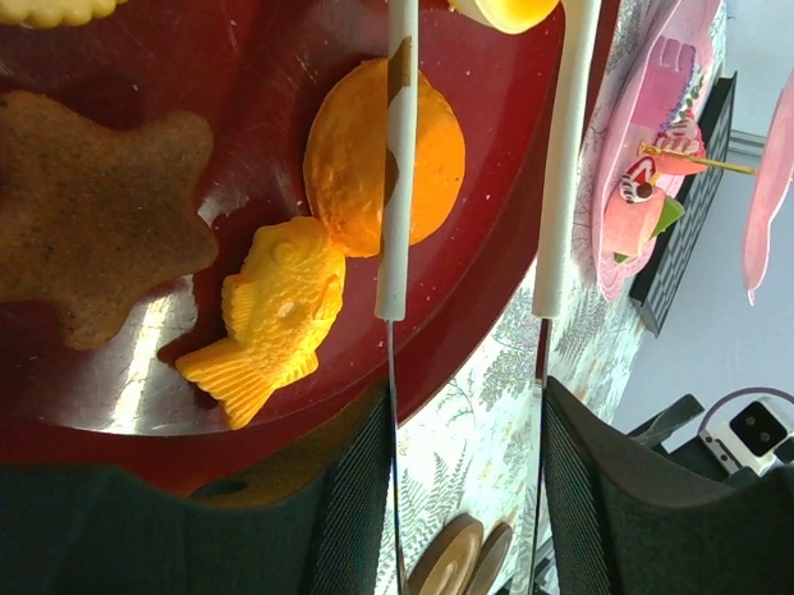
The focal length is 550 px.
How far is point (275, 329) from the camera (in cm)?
15.1
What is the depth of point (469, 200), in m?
0.249
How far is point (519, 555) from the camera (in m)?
0.663
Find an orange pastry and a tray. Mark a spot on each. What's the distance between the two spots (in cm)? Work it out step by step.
Orange pastry: at (284, 293), depth ≈ 14.7 cm
Tray: at (242, 63), depth ≈ 13.1 cm
Difference across the image ≈ 5.5 cm
Depth difference = 14.7 - 13.1 = 1.6 cm
Straight-line distance = √(difference across the image² + depth difference²) = √(5.5² + 1.6²) = 5.7 cm
